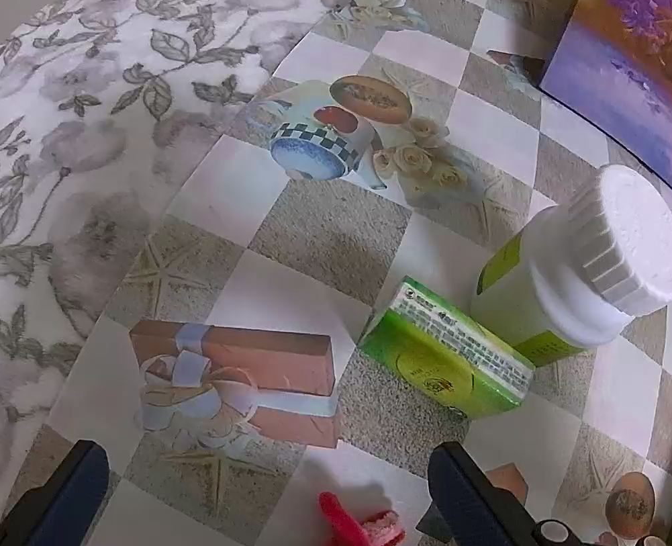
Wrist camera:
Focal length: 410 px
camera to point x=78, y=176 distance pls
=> Approximately 20.3cm
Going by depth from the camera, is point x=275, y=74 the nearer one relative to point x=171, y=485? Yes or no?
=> No
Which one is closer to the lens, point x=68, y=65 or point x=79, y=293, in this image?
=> Point x=79, y=293
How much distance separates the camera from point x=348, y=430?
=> Approximately 16.8cm
